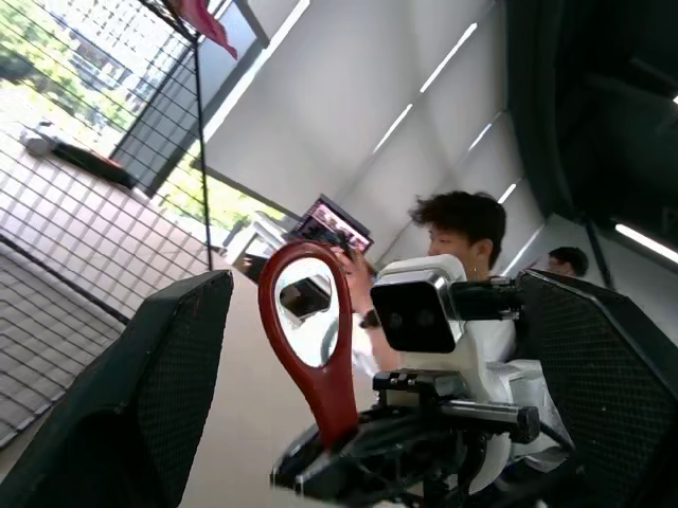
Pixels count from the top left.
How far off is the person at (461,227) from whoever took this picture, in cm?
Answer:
Roughly 93.7 cm from the viewpoint.
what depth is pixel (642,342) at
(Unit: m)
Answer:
0.064 m.
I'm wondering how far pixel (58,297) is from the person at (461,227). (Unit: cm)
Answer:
The distance is about 80.2 cm.
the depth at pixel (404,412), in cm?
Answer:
It's about 17.4 cm away.
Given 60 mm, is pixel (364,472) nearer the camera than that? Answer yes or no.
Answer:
no
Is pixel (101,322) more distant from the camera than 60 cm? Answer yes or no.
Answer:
no
